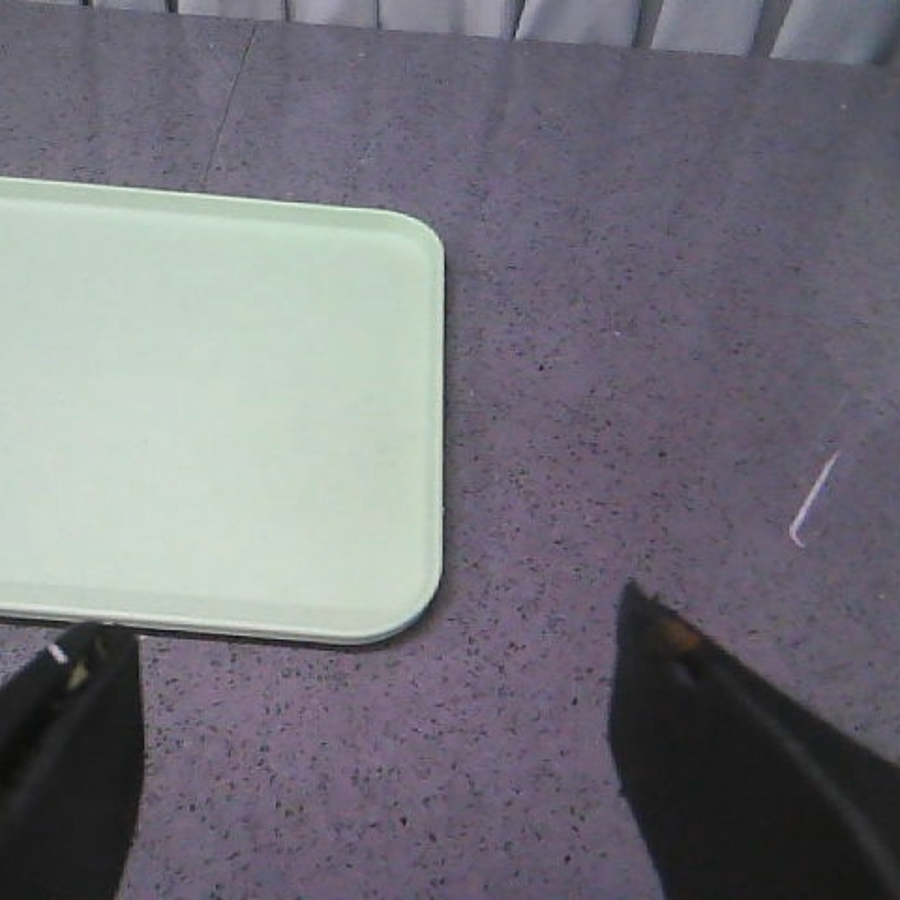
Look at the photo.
### How far ahead of the fingertips is the light-green tray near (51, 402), measured along the gripper's pointing direction?
11.1 in.

### how far left or right do the fingers have to go to be in line with the light-green tray
Left by 5.4 in.

